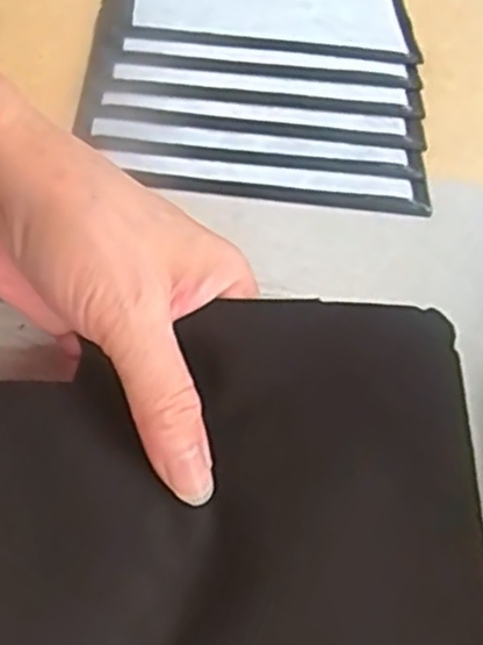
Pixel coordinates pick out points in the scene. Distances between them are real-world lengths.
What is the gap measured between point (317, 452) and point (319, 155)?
0.177 m

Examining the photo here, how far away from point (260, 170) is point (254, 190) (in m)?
0.012

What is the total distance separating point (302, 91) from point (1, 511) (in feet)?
0.857

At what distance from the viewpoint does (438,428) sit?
242 millimetres

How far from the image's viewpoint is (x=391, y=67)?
420 millimetres

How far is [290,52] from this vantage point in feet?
1.358

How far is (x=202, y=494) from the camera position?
255 mm

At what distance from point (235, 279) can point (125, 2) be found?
240mm

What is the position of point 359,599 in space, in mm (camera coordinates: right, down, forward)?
(33, 78, 243)

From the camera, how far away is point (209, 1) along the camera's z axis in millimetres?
427

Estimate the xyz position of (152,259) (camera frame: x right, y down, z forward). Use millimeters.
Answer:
(-28, -20, 241)

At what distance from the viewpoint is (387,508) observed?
24.5 cm

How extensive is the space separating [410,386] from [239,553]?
0.072 m

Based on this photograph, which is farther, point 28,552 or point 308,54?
point 308,54

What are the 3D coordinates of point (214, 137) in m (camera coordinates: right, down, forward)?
(-0.013, -0.091, 0.376)

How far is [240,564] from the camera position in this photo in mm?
249

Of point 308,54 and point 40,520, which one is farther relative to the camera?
point 308,54

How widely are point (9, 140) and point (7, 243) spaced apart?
3.4 cm

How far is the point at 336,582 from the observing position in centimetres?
24.5

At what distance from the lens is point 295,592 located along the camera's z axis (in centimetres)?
24.6
